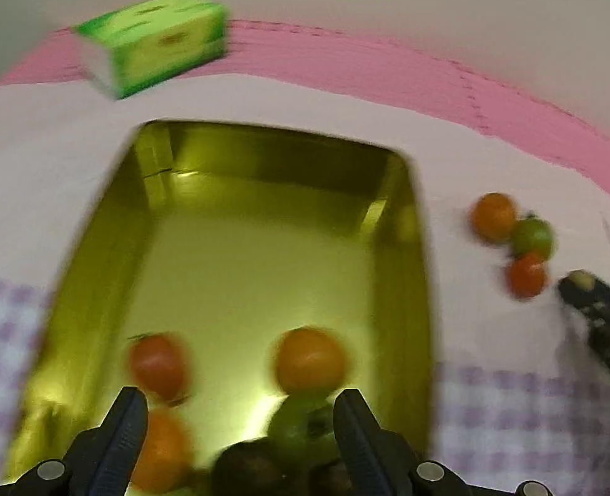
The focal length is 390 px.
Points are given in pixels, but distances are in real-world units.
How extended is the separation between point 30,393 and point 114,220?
0.11 metres

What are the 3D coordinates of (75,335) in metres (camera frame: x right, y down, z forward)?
(-0.118, 0.044, 0.170)

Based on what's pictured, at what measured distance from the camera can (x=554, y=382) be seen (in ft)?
0.72

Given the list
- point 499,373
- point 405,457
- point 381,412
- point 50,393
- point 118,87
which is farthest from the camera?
point 118,87

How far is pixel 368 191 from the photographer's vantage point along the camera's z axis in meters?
0.27

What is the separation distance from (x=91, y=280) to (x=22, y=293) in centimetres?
6.1

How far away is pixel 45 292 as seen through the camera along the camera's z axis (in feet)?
0.64

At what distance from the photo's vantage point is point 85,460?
0.214ft

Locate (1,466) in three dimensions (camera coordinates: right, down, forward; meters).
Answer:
(-0.160, 0.116, 0.134)

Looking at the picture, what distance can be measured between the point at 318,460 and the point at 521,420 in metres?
0.15

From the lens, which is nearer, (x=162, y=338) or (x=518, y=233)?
(x=162, y=338)

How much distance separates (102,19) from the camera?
29.7 centimetres

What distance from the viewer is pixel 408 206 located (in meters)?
0.23

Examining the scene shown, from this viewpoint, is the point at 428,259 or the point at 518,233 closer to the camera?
the point at 428,259

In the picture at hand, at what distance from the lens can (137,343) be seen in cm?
16.6

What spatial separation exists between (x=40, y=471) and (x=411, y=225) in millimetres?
207

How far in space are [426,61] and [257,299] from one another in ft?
1.26

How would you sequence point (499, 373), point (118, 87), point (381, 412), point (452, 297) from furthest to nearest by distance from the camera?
point (118, 87)
point (452, 297)
point (499, 373)
point (381, 412)

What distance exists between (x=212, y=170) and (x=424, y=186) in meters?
0.16

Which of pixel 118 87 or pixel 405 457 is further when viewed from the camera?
pixel 118 87

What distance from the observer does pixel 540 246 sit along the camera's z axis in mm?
251

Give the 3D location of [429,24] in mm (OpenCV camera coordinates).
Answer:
(168, -282, 410)

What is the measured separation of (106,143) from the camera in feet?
0.91
